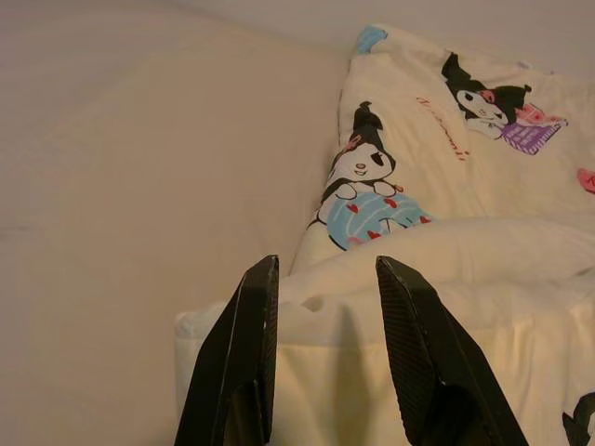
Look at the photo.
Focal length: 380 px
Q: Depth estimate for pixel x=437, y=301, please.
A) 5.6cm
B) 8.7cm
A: B)
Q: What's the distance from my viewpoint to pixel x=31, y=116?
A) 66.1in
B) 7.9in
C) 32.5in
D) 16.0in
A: D)
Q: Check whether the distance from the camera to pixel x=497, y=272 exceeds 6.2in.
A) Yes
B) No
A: A)
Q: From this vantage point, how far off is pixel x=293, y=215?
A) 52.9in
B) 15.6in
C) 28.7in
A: B)
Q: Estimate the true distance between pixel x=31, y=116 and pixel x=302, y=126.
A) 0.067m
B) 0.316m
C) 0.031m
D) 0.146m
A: B)
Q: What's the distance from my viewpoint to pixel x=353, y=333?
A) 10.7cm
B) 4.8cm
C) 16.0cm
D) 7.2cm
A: C)
